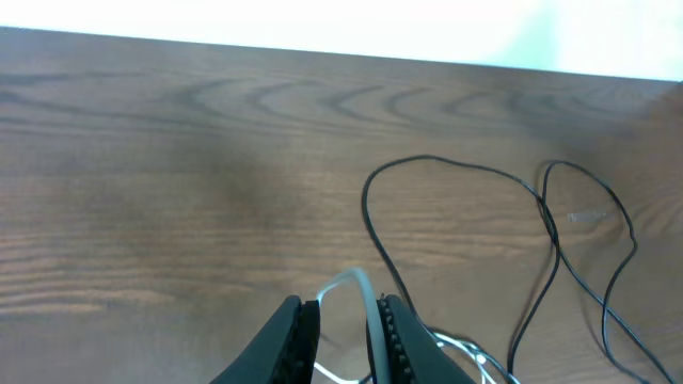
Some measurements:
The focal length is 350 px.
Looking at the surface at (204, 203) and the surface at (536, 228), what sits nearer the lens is the surface at (204, 203).
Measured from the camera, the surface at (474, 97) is 59.1 centimetres away.
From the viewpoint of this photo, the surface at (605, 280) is 49.5 centimetres away.
